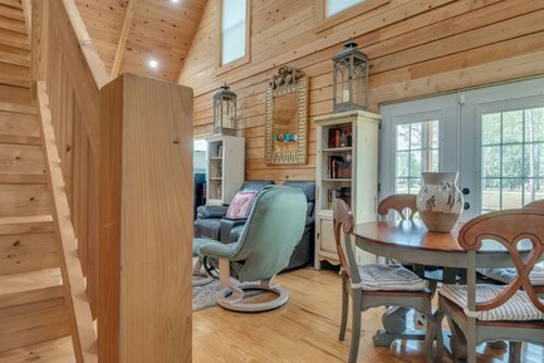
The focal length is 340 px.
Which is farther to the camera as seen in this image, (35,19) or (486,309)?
(35,19)

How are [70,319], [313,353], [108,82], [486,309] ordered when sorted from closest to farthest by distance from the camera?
[108,82] → [70,319] → [486,309] → [313,353]

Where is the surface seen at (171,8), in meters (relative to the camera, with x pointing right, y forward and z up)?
(-1.87, 6.49, 3.28)

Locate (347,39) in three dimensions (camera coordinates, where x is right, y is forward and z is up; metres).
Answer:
(0.92, 3.97, 1.70)

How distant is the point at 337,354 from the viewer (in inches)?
79.8

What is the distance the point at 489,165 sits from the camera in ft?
9.12

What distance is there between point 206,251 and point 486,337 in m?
1.97

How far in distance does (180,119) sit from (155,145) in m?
0.08

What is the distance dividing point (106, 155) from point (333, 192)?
349 cm

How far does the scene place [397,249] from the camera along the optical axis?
5.53 feet

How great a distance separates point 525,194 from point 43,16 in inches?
137

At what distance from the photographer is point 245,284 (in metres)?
3.27

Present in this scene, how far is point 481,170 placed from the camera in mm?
2819

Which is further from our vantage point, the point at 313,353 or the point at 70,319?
the point at 313,353

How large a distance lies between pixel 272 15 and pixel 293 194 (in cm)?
355

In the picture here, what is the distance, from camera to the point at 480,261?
1512 millimetres

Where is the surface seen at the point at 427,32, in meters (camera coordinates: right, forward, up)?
(1.54, 3.20, 1.47)

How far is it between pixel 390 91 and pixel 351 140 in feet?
2.17

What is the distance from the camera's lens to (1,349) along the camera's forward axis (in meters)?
1.10

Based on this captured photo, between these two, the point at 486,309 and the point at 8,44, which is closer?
the point at 486,309

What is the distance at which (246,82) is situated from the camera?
18.2 ft

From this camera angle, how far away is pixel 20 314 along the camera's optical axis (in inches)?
44.8

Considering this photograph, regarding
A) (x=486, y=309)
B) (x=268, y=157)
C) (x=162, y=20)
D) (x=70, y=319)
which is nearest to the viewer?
(x=70, y=319)
